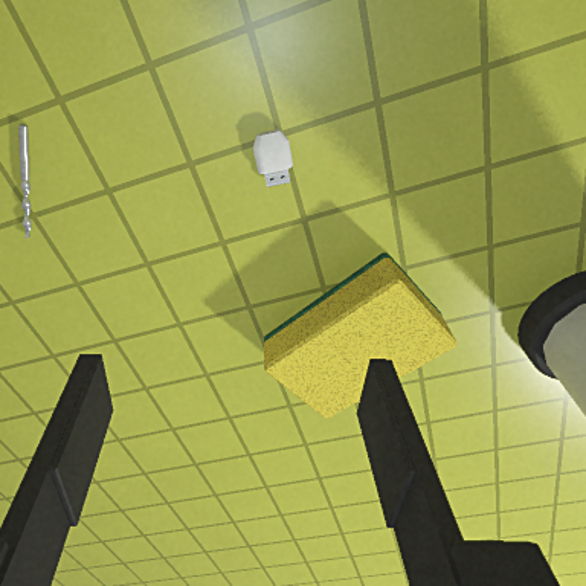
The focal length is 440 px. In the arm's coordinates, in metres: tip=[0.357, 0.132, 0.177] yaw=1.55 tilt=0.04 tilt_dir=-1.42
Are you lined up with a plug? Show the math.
Plug: pixel (273, 156)
Where the gripper would land: (252, 169)
Error right in the picture: about 0.012 m
Error up in the picture: about 0.011 m
Picture right, in the arm's axes = (cos(yaw), sin(yaw)) = (cos(1.55), sin(1.55)) = (0.021, 1.000)
Picture up, in the arm's axes = (-sin(yaw), cos(yaw)) = (-1.000, 0.021)
Move = error right * picture right + error up * picture up = 0.012 * (0.021, 1.000) + 0.011 * (-1.000, 0.021) = (-0.011, 0.012) m
Goal = tip + move = (0.357, 0.132) + (-0.011, 0.012) = (0.346, 0.144) m
Distance to move = sqrt((-0.011)^2 + 0.012^2) = 0.016 m
Lined up (within 0.02 m)? 0.016 < 0.02, so yes
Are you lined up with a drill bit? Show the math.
Drill bit: pixel (25, 174)
Where the gripper would land: (252, 169)
Error right in the picture: about -0.135 m
Error up in the picture: about -0.008 m
Picture right, in the arm's axes = (cos(yaw), sin(yaw)) = (cos(1.55), sin(1.55)) = (0.021, 1.000)
Picture up, in the arm's axes = (-sin(yaw), cos(yaw)) = (-1.000, 0.021)
Move = error right * picture right + error up * picture up = -0.135 * (0.021, 1.000) + (-0.008) * (-1.000, 0.021) = (0.005, -0.135) m
Goal = tip + move = (0.357, 0.132) + (0.005, -0.135) = (0.362, -0.003) m
Distance to move = sqrt(0.005^2 + (-0.135)^2) = 0.135 m
Lined up (within 0.02 m)? 0.135 >= 0.02, so no
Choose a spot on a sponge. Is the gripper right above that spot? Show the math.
Sponge: pixel (356, 333)
Where the gripper would land: (252, 169)
Error right in the picture: about 0.071 m
Error up in the picture: about -0.093 m
Picture right, in the arm's axes = (cos(yaw), sin(yaw)) = (cos(1.55), sin(1.55)) = (0.021, 1.000)
Picture up, in the arm's axes = (-sin(yaw), cos(yaw)) = (-1.000, 0.021)
Move = error right * picture right + error up * picture up = 0.071 * (0.021, 1.000) + (-0.093) * (-1.000, 0.021) = (0.094, 0.069) m
Goal = tip + move = (0.357, 0.132) + (0.094, 0.069) = (0.451, 0.201) m
Distance to move = sqrt(0.094^2 + 0.069^2) = 0.117 m
Lined up (within 0.02 m)? 0.117 >= 0.02, so no
